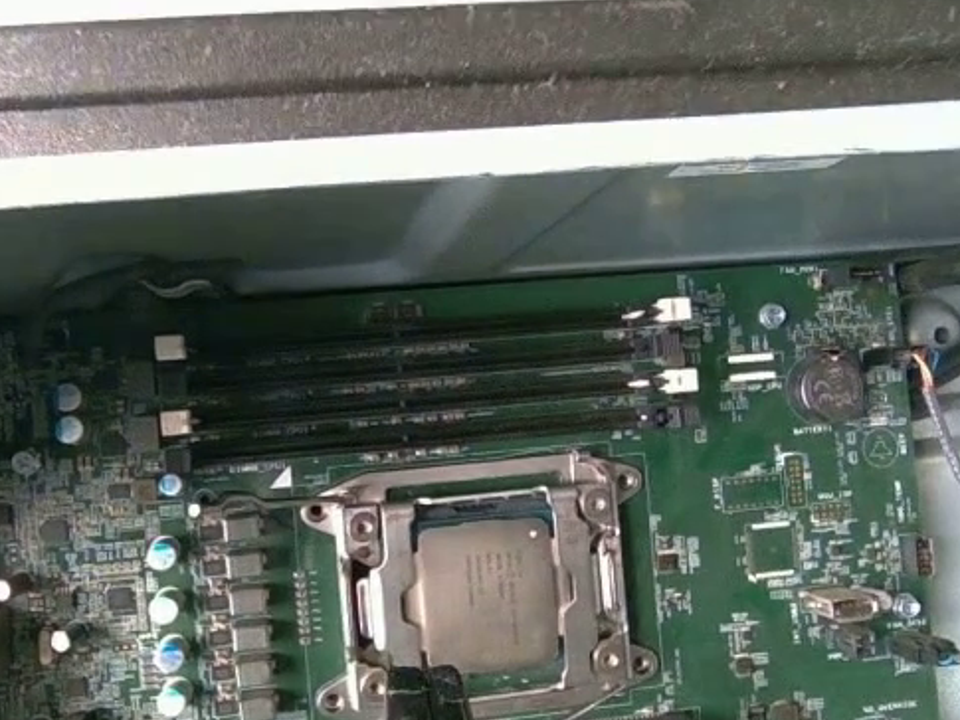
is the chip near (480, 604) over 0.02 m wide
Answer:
yes
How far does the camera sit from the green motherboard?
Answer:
0.236 m
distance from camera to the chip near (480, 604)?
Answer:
0.225 m
